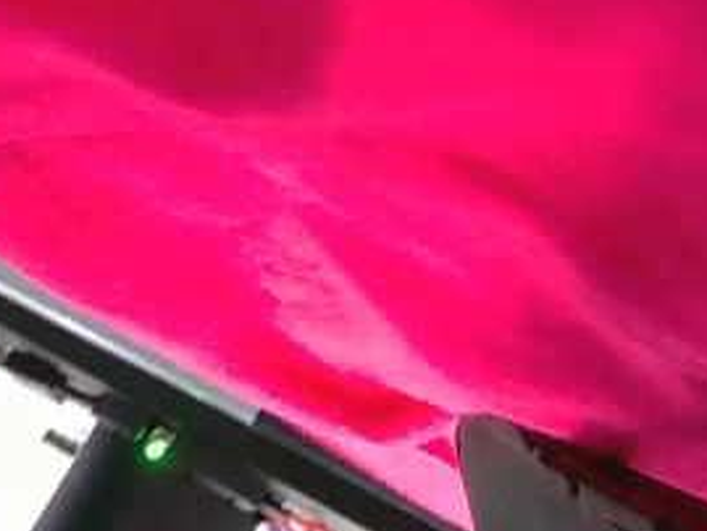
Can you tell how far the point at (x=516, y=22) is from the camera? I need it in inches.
2.7 inches.
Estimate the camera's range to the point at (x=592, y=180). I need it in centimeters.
8.0 centimeters.
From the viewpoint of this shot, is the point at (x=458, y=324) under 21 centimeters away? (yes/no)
Yes.
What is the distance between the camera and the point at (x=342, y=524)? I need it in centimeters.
30.4 centimeters.
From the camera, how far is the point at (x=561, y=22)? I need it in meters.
0.067 meters.
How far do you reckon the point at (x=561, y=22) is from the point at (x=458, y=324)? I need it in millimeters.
51 millimeters.
